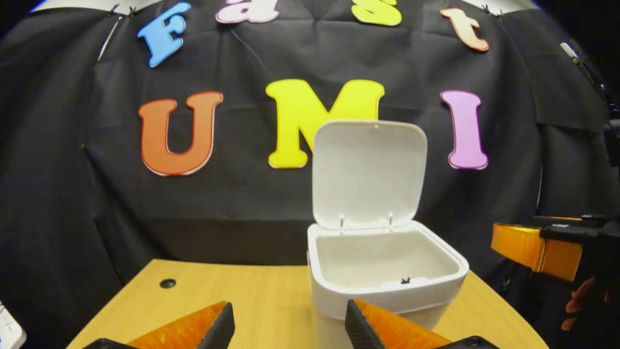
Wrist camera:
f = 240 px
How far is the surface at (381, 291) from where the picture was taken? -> 188 millimeters
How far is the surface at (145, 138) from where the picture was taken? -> 623 millimeters
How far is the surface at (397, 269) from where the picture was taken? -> 375 millimeters
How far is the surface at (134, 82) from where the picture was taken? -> 608 millimeters
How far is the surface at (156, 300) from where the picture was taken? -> 397 millimeters
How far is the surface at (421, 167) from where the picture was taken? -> 357 millimeters
